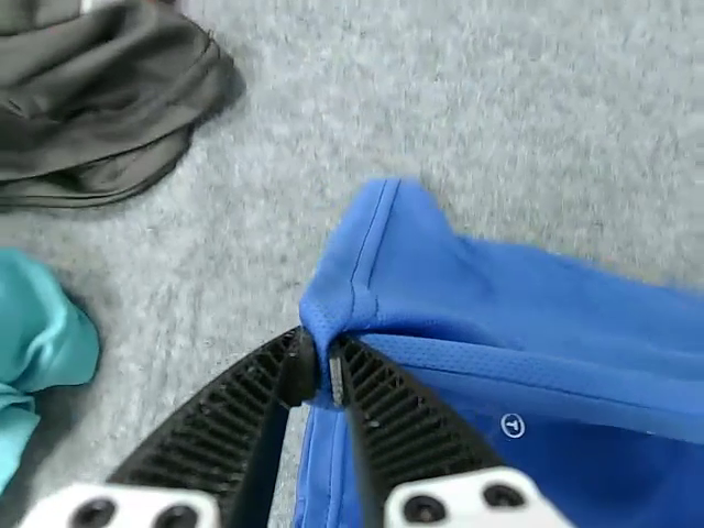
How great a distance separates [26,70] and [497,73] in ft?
0.737

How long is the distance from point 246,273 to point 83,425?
0.102m

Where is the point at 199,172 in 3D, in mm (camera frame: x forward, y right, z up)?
(251, -69, 43)

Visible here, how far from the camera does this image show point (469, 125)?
25.8 centimetres

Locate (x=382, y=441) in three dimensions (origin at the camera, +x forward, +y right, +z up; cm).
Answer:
(9.1, 0.8, -3.3)

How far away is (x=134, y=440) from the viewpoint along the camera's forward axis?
0.767 ft

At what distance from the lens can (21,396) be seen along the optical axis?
20.6 centimetres

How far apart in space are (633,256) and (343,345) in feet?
0.621

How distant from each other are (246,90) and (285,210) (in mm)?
66

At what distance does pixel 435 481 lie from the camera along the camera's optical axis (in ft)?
0.254

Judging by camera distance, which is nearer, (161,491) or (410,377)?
(161,491)

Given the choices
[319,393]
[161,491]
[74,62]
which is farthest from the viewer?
[74,62]

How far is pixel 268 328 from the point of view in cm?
24.1

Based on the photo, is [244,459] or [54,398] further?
[54,398]

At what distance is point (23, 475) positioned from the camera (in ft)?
0.756

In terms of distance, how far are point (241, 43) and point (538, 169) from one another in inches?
6.56

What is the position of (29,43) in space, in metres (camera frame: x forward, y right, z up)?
(0.215, -0.133, 0.092)

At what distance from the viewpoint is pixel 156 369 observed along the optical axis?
0.779ft

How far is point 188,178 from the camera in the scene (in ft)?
0.822

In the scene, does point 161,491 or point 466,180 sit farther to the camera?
point 466,180

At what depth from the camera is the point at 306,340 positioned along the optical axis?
0.128 metres

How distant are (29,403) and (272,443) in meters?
0.165

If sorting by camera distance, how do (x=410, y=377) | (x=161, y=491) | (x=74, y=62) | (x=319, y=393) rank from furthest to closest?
(x=74, y=62), (x=319, y=393), (x=410, y=377), (x=161, y=491)
